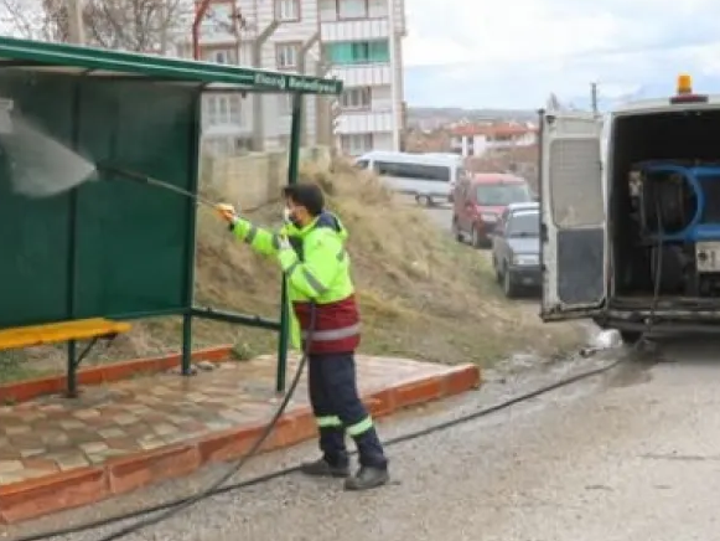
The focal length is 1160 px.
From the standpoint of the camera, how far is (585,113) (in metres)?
11.2

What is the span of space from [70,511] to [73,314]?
2364 millimetres

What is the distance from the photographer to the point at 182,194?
8142 mm

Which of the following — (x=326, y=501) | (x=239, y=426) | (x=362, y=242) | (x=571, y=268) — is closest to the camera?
(x=326, y=501)

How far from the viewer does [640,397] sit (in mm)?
9163

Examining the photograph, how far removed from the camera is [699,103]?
34.7ft

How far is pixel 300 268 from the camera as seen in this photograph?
606cm

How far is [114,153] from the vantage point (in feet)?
26.3

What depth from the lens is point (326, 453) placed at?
21.1 ft

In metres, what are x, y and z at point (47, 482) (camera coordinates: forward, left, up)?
(5.72, 1.56, -1.06)

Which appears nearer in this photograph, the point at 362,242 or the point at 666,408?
the point at 666,408

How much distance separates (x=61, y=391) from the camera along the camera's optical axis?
25.6ft

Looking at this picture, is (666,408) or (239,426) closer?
(239,426)

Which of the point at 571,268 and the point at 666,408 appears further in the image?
the point at 571,268

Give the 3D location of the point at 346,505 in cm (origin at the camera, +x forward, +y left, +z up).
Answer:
(593, 7, -119)

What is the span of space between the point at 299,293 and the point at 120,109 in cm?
264

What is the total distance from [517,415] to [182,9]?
8.89 m

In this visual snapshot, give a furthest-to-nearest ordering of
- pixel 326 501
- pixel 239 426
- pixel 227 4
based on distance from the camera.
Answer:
1. pixel 227 4
2. pixel 239 426
3. pixel 326 501

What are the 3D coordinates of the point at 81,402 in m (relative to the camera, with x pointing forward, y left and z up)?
(7.60, 1.85, -0.88)

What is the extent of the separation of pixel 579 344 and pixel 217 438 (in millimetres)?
6449

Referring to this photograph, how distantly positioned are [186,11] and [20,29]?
2806mm

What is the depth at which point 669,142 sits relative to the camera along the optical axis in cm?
1231

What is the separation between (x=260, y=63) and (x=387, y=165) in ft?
95.9
